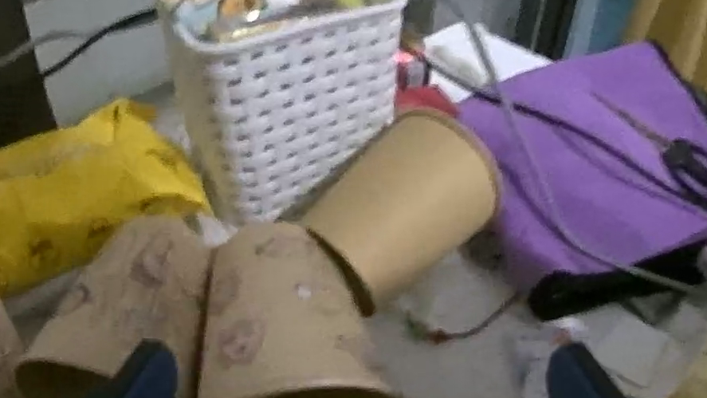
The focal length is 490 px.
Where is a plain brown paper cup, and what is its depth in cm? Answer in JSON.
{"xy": [410, 211], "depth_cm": 19.4}
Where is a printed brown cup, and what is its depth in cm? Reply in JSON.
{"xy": [291, 339], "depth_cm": 13.7}
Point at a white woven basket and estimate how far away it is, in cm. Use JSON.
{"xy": [295, 100], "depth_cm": 19.9}
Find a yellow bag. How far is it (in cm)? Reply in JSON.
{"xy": [68, 195], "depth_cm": 18.3}
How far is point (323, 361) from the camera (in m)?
0.13
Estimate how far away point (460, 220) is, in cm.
20.6
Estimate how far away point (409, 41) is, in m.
0.29
